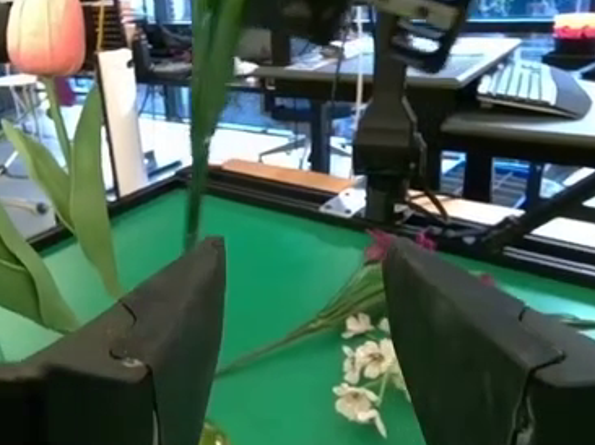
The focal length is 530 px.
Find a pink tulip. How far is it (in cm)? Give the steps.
Location: (46, 21)
Endpoints: (8, 25), (83, 25)
Span in the image = 83 - 8 = 75 px
Real span ~ 3.5 cm
Distance = focal length * real span / span in the image = 530 * 3.5 / 75 = 24.7 cm
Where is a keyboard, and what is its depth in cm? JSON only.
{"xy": [529, 86], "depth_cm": 106.5}
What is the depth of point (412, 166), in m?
0.666
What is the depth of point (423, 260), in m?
0.098
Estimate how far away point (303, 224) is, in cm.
76.5
